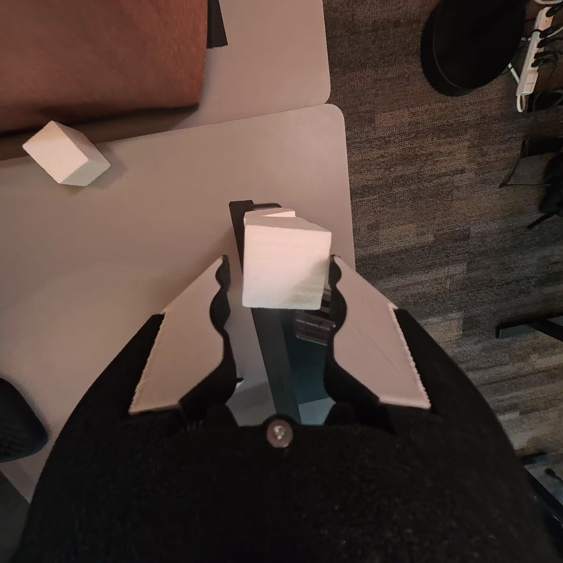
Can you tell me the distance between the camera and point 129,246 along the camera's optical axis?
36.6cm

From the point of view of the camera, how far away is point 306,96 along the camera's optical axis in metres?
0.361

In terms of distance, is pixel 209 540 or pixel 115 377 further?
pixel 115 377

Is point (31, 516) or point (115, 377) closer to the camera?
point (31, 516)

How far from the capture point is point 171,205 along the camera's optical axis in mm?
355

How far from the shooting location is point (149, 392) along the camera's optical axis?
0.063 metres

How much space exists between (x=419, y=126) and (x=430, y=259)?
64.6 cm

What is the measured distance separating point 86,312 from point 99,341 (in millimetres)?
56

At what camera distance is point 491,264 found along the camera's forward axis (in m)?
1.332

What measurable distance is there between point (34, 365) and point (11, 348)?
4.3 cm

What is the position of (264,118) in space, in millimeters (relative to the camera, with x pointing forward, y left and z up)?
(331, 24, 229)

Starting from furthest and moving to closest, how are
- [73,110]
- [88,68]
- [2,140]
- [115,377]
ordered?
1. [2,140]
2. [73,110]
3. [88,68]
4. [115,377]

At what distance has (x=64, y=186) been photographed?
1.088ft

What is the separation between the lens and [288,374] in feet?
1.560

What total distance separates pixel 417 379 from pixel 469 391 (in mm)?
13

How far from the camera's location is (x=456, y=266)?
131.3 cm

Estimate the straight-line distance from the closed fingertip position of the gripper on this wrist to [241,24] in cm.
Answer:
38.7

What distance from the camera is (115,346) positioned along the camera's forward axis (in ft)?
1.368

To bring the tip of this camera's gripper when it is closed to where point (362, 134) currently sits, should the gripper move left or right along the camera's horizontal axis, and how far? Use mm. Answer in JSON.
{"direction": "right", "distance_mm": 364}

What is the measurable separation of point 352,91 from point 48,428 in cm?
143.6

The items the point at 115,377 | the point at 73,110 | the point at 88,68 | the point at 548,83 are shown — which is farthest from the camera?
the point at 548,83

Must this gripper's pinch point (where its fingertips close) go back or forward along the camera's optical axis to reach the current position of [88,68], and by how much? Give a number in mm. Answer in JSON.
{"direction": "forward", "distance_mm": 63}

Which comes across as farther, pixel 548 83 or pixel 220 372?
pixel 548 83

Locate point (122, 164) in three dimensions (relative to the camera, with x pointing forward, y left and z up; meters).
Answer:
(0.331, 0.223, 0.164)

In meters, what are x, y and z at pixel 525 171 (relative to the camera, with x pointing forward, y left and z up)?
(1.180, -1.218, 0.548)

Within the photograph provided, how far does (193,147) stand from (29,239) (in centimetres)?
27.8

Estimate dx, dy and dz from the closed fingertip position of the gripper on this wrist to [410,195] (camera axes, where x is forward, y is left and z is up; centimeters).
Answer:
(101.3, -63.8, 41.1)
